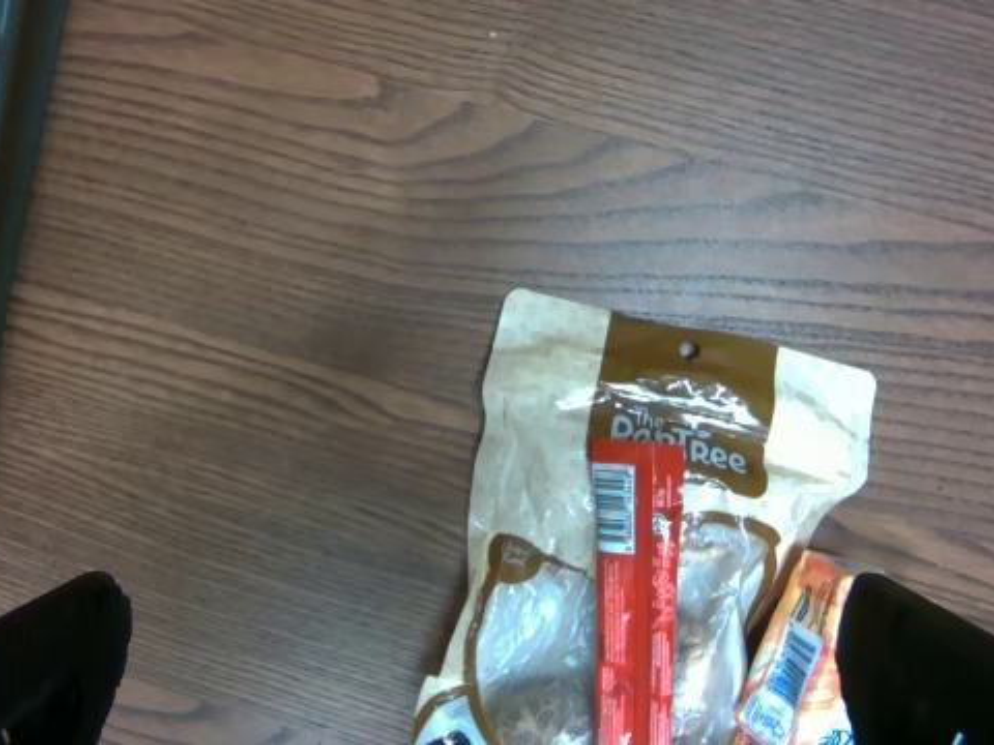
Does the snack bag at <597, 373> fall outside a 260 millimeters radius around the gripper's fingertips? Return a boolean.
False
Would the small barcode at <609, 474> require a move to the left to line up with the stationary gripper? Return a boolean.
True
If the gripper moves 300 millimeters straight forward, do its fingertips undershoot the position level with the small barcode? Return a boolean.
False
